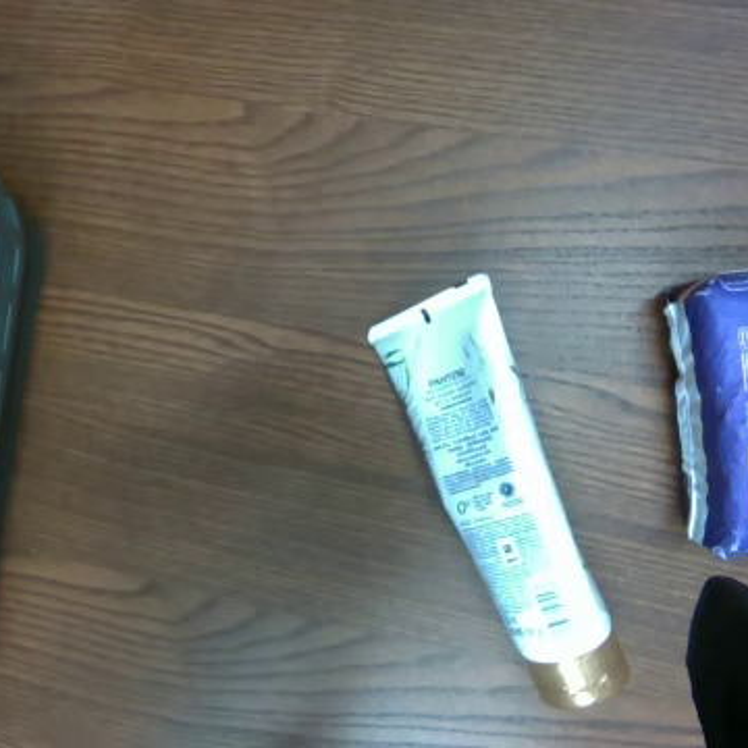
1. Measure the width of the white tube from the image.
2.2 inches.
2. what length is the white tube
7.5 inches.
3. Say the depth of the white tube.
13.7 inches.
